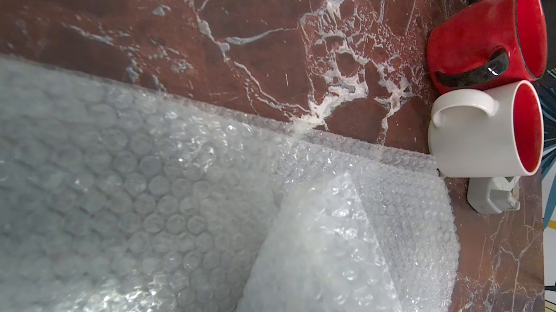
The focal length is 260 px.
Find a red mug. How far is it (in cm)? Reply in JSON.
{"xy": [488, 47], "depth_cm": 23.8}
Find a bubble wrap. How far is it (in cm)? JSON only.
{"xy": [111, 190], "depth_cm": 13.3}
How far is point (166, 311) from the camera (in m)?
0.146
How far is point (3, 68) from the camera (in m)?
0.113
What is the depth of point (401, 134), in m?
0.269
